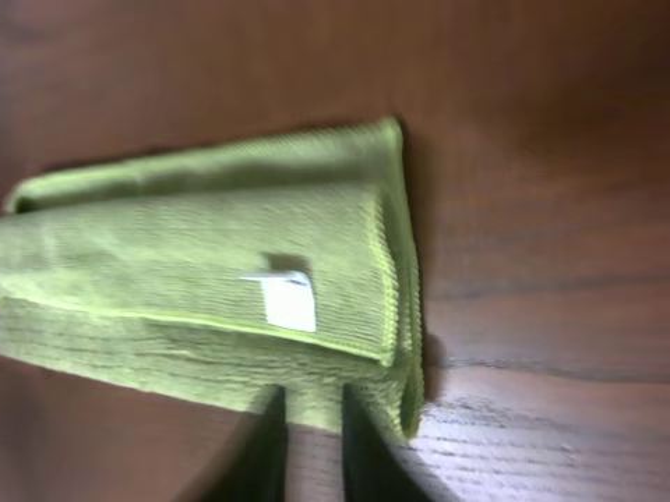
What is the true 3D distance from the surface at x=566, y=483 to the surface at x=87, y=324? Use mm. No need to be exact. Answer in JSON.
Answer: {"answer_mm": 244}
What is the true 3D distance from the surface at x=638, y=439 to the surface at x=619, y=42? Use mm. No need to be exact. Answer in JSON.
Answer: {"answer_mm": 118}
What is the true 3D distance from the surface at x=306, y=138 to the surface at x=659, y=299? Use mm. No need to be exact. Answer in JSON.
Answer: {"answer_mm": 130}
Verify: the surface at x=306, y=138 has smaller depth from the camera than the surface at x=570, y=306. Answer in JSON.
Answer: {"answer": false}
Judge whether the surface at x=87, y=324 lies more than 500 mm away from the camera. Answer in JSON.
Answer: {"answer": false}
